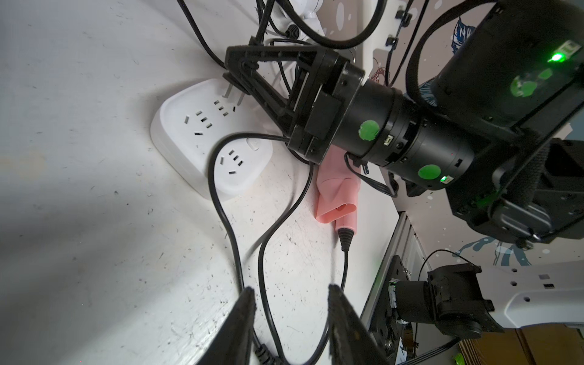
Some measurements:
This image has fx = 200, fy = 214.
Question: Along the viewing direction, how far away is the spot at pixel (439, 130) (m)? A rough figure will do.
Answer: Roughly 0.15 m from the viewpoint.

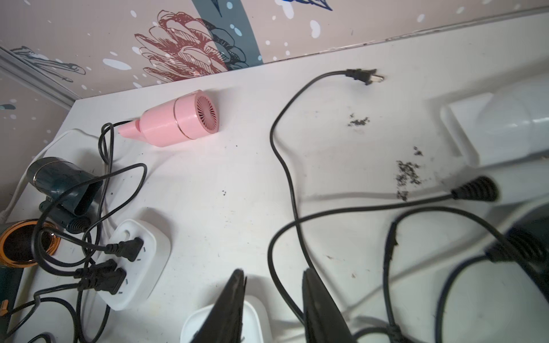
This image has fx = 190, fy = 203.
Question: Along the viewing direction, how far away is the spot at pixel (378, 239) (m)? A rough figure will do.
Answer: Roughly 0.22 m from the viewpoint.

